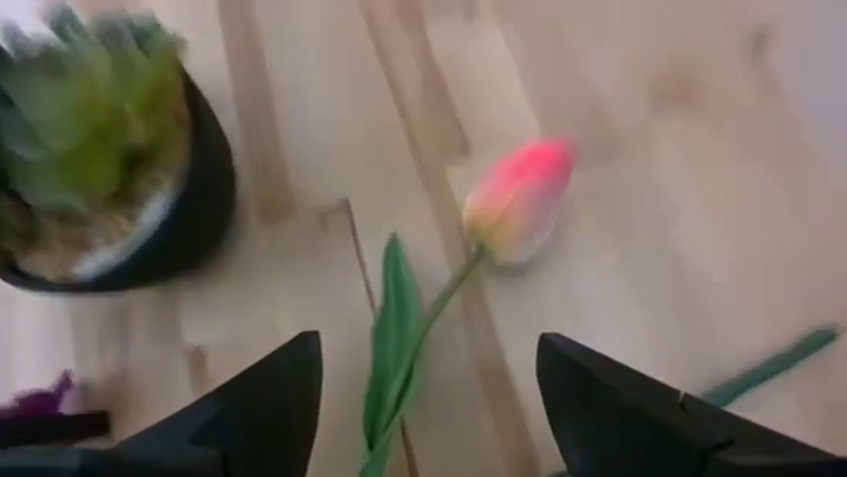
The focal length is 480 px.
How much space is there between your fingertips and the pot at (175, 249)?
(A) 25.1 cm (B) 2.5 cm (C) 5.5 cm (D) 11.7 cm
D
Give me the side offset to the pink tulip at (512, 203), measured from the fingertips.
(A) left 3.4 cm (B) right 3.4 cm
B
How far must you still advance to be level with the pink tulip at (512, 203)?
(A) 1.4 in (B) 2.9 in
B
